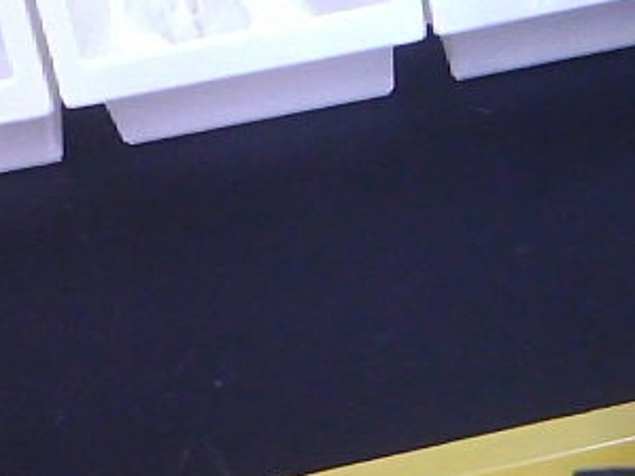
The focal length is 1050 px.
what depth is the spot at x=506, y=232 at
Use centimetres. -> 44.2
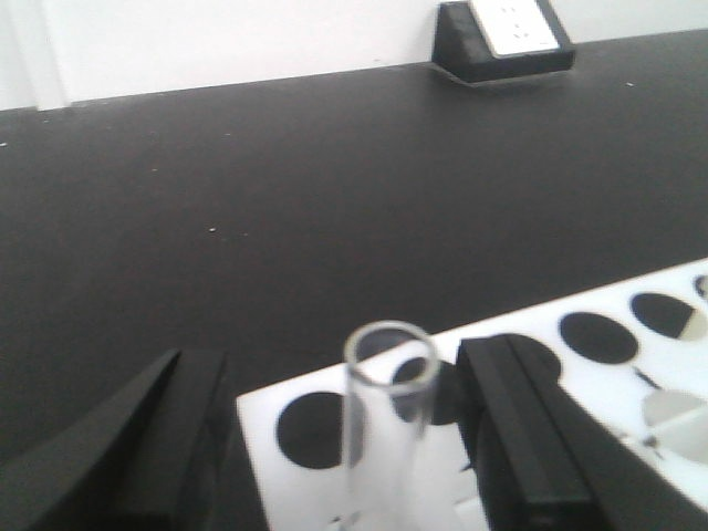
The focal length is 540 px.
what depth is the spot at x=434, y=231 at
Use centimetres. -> 37.8
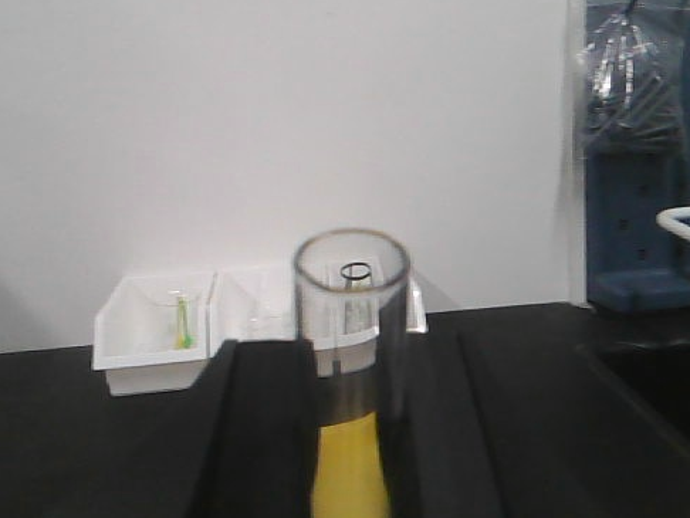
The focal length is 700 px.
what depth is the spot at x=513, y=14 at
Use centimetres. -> 112.8
